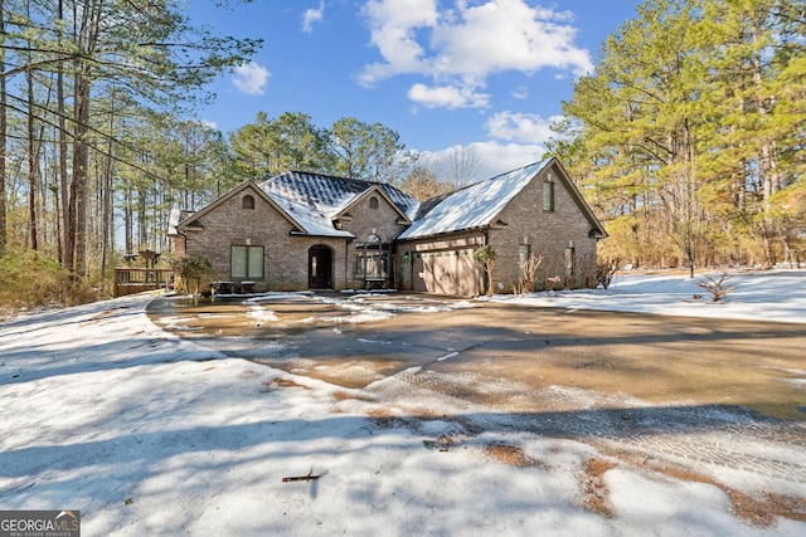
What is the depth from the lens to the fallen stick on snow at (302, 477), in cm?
199.1
